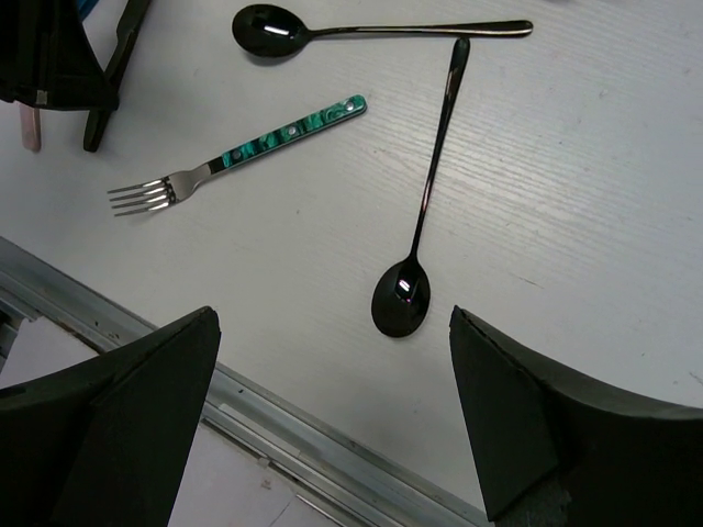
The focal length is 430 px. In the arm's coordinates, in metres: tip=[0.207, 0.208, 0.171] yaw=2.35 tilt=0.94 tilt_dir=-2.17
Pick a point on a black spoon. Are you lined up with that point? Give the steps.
Black spoon: pixel (267, 30)
Spot straight below the gripper: (395, 301)
Error right in the picture ≈ -0.092 m
Error up in the picture ≈ 0.194 m
Picture right, in the arm's axes = (cos(yaw), sin(yaw)) = (cos(2.35), sin(2.35)) = (-0.703, 0.711)
Picture up, in the arm's axes = (-sin(yaw), cos(yaw)) = (-0.711, -0.703)
Move = error right · picture right + error up · picture up = -0.092 · (-0.703, 0.711) + 0.194 · (-0.711, -0.703) = (-0.073, -0.202) m
New position = tip + move = (0.207, 0.208) + (-0.073, -0.202) = (0.134, 0.006) m
Distance to move = √((-0.073)² + (-0.202)²) = 0.215 m
Lined up (within 0.02 m)? 0.215 ≥ 0.02, so no
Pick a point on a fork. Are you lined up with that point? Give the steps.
Fork: pixel (157, 194)
Spot straight below the gripper: (395, 301)
Error right in the picture ≈ -0.198 m
Error up in the picture ≈ 0.083 m
Picture right, in the arm's axes = (cos(yaw), sin(yaw)) = (cos(2.35), sin(2.35)) = (-0.703, 0.711)
Picture up, in the arm's axes = (-sin(yaw), cos(yaw)) = (-0.711, -0.703)
Move = error right · picture right + error up · picture up = -0.198 · (-0.703, 0.711) + 0.083 · (-0.711, -0.703) = (0.080, -0.199) m
New position = tip + move = (0.207, 0.208) + (0.080, -0.199) = (0.287, 0.009) m
Distance to move = √(0.080² + (-0.199)²) = 0.214 m
Lined up (within 0.02 m)? 0.214 ≥ 0.02, so no
